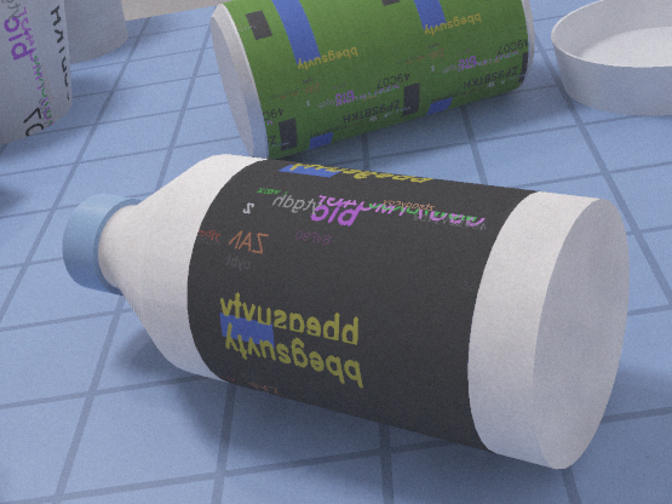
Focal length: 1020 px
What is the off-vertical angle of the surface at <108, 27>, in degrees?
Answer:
5
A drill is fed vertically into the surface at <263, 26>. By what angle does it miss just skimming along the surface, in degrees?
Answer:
56
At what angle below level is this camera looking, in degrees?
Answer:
30
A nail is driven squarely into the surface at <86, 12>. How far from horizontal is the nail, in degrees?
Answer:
5
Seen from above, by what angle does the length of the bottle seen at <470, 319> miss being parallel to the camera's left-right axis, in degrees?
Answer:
32
